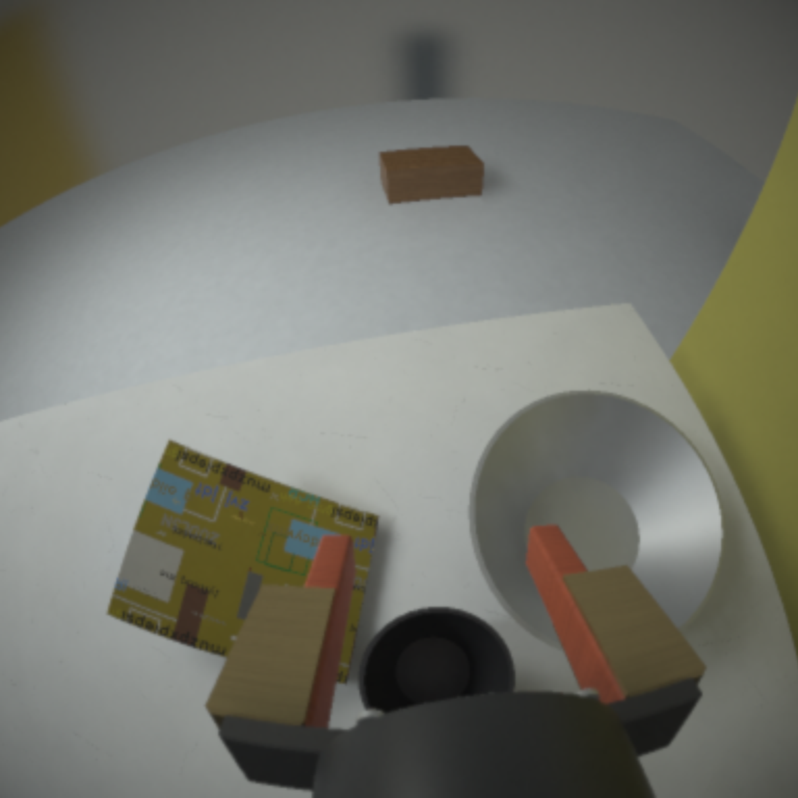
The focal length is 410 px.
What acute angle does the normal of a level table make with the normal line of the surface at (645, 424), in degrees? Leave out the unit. 51
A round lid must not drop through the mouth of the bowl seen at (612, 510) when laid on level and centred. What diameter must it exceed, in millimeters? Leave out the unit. 200
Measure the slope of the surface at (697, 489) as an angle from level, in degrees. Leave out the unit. 51
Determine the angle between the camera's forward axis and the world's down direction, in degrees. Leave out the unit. 35
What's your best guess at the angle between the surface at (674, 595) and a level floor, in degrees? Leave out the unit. 50
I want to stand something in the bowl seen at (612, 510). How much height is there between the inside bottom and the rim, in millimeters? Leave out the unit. 57
